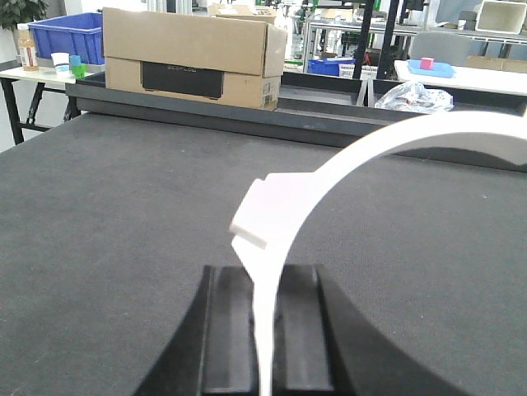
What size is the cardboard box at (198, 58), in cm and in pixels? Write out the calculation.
True span ~ 49.6 cm
Edges: (105, 50), (283, 67)
Apparent span = sqrt((283 - 105)**2 + (67 - 50)**2) = 179 px
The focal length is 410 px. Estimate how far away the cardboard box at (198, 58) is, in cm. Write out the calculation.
Distance from the camera = focal length * true span / apparent span = 410 * 49.6 / 179 = 113.6 cm
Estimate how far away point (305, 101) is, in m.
1.299
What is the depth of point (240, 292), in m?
0.097
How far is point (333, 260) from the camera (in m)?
0.641
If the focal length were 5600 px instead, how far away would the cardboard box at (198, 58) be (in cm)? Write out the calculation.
Distance from the camera = focal length * true span / apparent span = 5600 * 49.6 / 179 = 1551.7 cm
